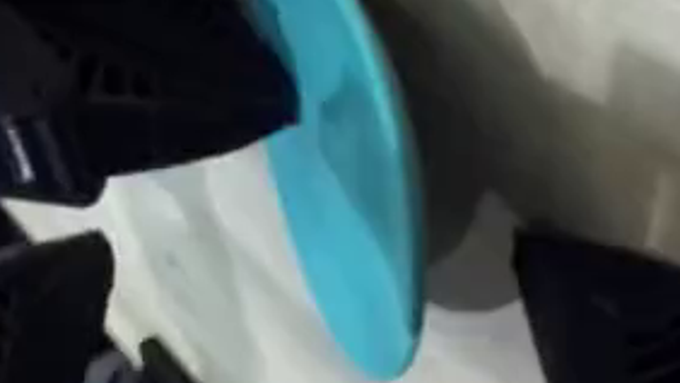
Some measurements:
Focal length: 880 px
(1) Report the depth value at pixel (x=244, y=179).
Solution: Approx. 32.1 cm.
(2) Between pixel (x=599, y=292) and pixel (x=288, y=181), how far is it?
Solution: Approx. 12.9 cm.
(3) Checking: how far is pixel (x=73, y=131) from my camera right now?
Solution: Approx. 21.6 cm.
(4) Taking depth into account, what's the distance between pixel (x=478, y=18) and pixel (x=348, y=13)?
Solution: Approx. 3.1 cm.
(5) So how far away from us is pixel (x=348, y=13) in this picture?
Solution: Approx. 18.1 cm.
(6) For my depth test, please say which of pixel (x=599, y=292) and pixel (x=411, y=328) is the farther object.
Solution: Pixel (x=411, y=328).
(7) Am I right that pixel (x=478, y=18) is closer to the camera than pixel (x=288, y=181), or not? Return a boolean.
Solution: True
